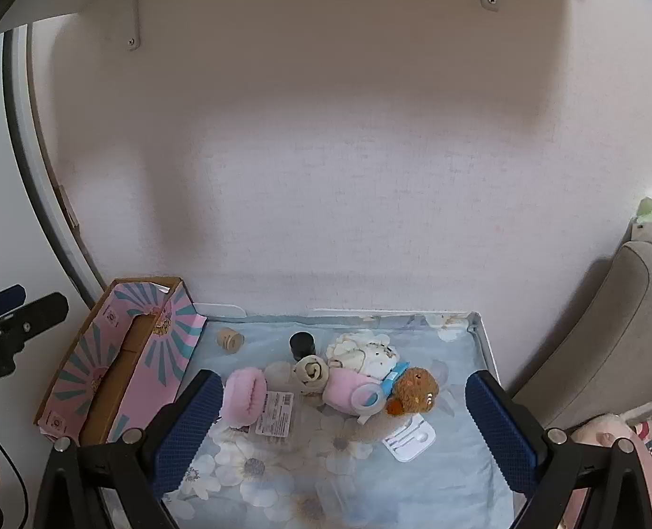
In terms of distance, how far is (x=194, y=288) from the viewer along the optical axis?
46.0cm

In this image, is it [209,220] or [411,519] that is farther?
[209,220]

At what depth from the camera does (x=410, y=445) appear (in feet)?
0.96

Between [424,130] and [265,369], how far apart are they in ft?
1.20

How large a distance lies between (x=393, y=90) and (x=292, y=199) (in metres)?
0.18

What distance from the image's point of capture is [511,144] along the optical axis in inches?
10.56

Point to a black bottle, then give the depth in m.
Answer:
(302,343), 0.398 m

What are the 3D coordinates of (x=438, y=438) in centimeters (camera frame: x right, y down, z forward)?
(13.8, 21.4, 29.4)

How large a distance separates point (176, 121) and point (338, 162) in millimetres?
210

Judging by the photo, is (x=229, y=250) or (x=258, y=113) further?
(x=229, y=250)

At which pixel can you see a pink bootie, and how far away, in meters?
[347,391], 0.350 meters

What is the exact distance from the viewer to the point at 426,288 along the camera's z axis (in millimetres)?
415

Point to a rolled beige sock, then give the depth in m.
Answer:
(311, 370), 0.381 m

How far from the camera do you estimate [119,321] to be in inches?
17.15

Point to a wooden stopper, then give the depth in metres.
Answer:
(229, 340), 0.414 metres

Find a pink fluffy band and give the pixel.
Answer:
(244, 396)

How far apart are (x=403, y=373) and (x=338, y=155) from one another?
11.24 inches

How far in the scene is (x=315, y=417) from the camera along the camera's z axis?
33.3cm

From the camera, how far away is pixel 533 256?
1.130ft

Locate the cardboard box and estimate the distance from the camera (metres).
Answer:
(120,370), 0.394 metres

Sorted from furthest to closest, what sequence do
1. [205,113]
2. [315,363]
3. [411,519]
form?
[315,363]
[205,113]
[411,519]

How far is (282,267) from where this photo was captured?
16.94 inches

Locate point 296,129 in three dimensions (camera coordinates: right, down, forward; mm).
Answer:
(-34, -151, 300)
